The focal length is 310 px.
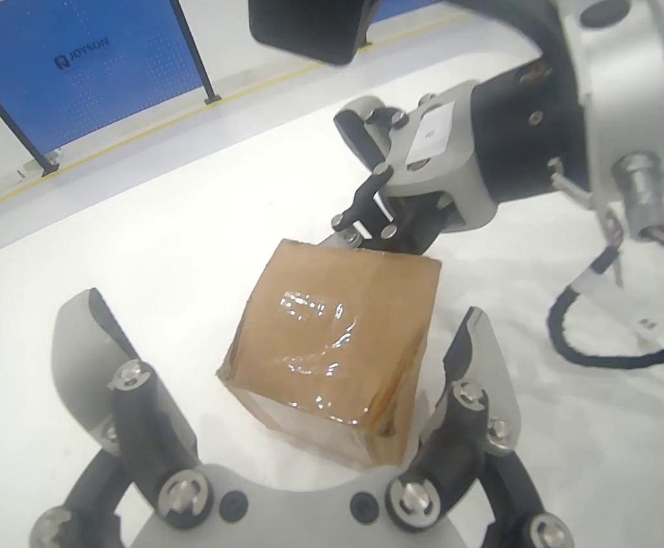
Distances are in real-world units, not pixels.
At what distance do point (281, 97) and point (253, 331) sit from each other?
2.855m

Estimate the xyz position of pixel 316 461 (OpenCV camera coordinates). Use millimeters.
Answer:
(-8, 105, 165)

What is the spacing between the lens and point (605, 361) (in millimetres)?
180

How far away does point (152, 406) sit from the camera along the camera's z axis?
0.237 ft

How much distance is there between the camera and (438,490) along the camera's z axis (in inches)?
2.49

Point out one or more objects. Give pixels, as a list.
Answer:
- black cable (614,361)

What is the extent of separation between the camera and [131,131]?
2635 mm

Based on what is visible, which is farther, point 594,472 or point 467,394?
point 594,472

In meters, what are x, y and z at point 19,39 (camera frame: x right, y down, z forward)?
(-2.161, -1.652, 1.840)

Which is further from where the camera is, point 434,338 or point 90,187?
point 90,187

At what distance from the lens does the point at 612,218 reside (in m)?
0.115

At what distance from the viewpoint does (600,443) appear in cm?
15.6

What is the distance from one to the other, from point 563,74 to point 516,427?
0.347 feet

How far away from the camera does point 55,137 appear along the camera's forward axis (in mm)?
2351

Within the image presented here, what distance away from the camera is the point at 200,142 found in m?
2.246

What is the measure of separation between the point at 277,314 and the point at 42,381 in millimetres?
246

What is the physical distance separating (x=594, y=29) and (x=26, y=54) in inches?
128.61

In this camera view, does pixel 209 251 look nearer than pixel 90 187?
Yes
